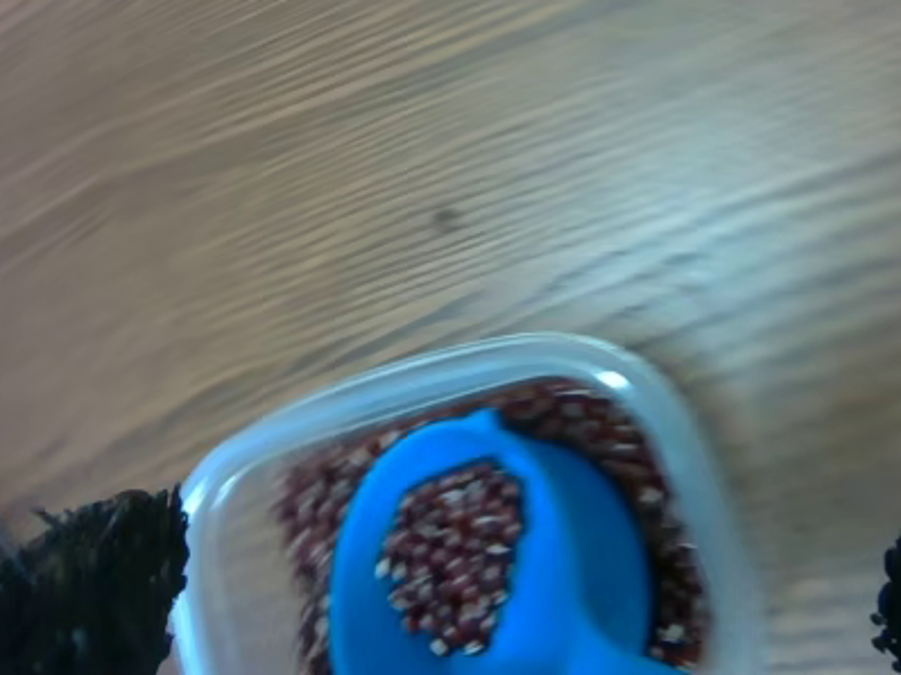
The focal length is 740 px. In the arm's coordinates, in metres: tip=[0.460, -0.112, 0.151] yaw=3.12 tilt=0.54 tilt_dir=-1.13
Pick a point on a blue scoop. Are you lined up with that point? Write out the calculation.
Blue scoop: at (576, 619)
Going straight down, the gripper lands at: (638, 428)
Error right in the image ~ -0.013 m
Error up in the image ~ -0.042 m
Image right, in the arm's axes = (cos(yaw), sin(yaw)) = (cos(3.12), sin(3.12)) = (-1.000, 0.022)
Image up, in the arm's axes = (-sin(yaw), cos(yaw)) = (-0.022, -1.000)
Move = error right * image right + error up * image up = -0.013 * (-1.000, 0.022) + (-0.042) * (-0.022, -1.000) = (0.014, 0.042) m
New position = tip + move = (0.460, -0.112) + (0.014, 0.042) = (0.474, -0.070) m
Distance to move = sqrt(0.014**2 + 0.042**2) = 0.044 m
Lined up (within 0.02 m)? 0.044 >= 0.02, so no
